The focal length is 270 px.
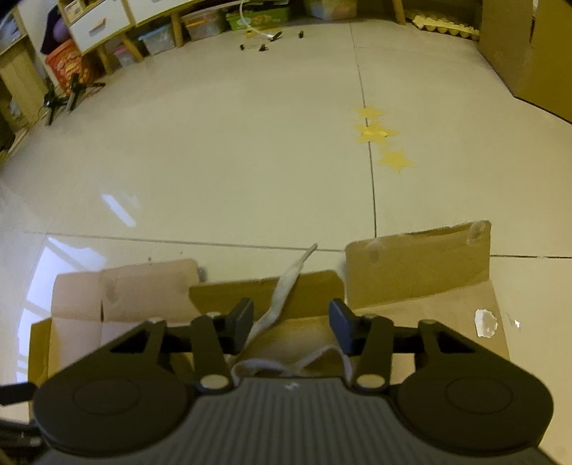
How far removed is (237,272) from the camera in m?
0.276

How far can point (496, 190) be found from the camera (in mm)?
285

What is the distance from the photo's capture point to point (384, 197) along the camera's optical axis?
11.80 inches

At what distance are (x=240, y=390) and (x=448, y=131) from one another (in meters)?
0.446

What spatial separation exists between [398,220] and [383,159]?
0.328 ft

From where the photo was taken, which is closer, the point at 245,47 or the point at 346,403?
the point at 346,403

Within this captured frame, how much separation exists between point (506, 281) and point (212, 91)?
2.073ft

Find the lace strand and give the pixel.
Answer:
(282, 299)

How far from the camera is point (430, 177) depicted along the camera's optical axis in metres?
0.307

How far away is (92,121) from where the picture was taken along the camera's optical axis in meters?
0.613

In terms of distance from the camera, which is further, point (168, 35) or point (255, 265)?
point (168, 35)

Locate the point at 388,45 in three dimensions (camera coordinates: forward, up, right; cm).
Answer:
(56.4, 54.5, 25.8)

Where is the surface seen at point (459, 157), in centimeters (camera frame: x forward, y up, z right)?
(32.1, 12.0, 23.7)

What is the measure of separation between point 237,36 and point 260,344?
1.032m

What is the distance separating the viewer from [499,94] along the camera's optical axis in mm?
412

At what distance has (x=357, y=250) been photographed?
0.214 meters

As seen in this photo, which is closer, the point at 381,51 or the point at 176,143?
the point at 176,143

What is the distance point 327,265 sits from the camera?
266mm
